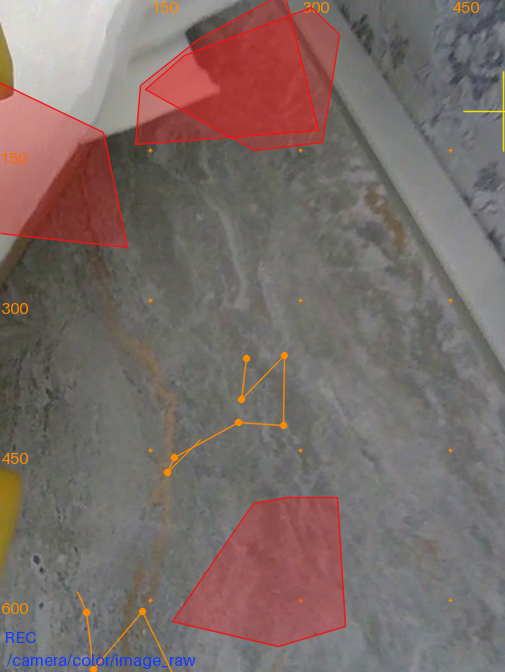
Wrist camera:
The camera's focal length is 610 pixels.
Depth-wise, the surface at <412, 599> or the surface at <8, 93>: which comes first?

The surface at <8, 93>

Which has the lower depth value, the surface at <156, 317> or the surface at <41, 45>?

The surface at <41, 45>

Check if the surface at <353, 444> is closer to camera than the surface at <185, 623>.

No

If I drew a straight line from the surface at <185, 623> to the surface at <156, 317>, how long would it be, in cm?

Roughly 7.3 centimetres

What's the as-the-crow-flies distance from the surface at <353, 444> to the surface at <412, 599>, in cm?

Roughly 3.7 centimetres

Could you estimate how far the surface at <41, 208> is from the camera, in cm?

Roughly 16.6 centimetres

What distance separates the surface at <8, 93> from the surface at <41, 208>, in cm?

Roughly 8.4 centimetres

